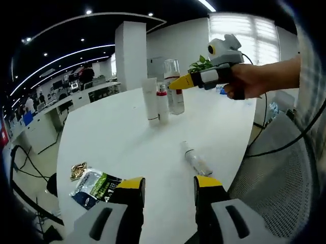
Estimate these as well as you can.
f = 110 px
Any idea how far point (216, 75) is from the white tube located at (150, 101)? 25.3 cm
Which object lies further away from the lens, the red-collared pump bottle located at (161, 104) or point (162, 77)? point (162, 77)
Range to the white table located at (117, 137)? 36.3 cm
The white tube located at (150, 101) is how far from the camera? 36.9 cm
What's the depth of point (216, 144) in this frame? 31.7 cm
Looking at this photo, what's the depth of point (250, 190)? 15.7 cm
